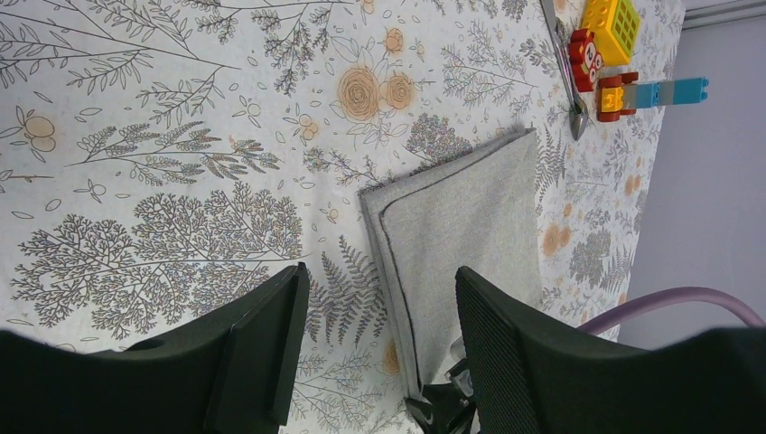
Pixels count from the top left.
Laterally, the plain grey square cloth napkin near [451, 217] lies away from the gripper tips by seven centimetres right.
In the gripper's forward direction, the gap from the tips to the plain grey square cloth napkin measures sixteen centimetres.
